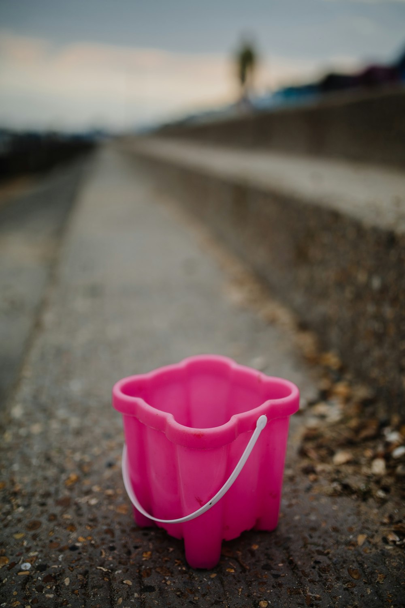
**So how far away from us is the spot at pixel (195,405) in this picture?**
I'd estimate 60.4 cm.

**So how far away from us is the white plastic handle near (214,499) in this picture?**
I'd estimate 48.5 cm.

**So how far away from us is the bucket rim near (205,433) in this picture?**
I'd estimate 47.2 cm.

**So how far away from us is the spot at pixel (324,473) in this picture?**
I'd estimate 63.2 cm.

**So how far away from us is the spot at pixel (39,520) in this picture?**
I'd estimate 57.3 cm.

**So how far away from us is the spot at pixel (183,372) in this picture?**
I'd estimate 58.7 cm.

